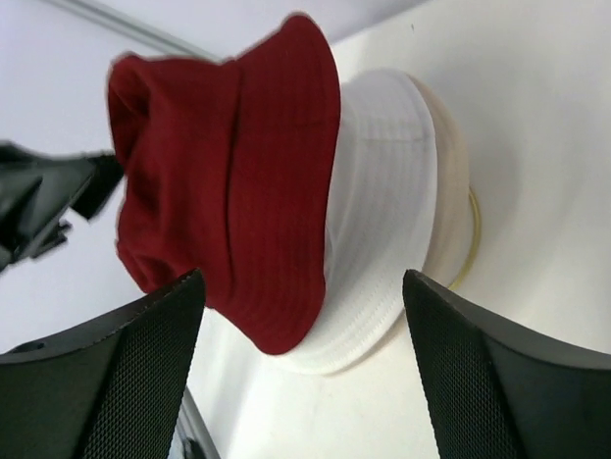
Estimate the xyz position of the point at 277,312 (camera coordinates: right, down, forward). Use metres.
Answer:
(-0.019, 0.054, 0.248)

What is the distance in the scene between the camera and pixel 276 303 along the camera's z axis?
9.57 inches

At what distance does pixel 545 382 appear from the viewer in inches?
2.38

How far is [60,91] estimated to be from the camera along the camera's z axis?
0.71 meters

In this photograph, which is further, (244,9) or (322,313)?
(244,9)

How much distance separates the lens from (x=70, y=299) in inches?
30.06

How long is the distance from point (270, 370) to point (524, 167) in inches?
17.03

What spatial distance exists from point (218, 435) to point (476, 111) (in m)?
0.64

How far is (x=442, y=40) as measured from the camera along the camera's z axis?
1.385 feet

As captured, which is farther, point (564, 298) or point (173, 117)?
point (564, 298)

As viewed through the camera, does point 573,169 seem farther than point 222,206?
Yes

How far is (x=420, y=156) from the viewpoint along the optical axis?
241 mm

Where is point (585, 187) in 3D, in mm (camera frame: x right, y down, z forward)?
(202, -30, 273)

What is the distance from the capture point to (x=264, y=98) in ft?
0.74

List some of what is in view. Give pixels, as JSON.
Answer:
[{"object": "gold wire stand", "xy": [476, 238]}]

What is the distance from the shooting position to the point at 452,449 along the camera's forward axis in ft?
0.32

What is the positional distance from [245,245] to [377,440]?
273 millimetres

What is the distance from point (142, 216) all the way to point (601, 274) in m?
0.31
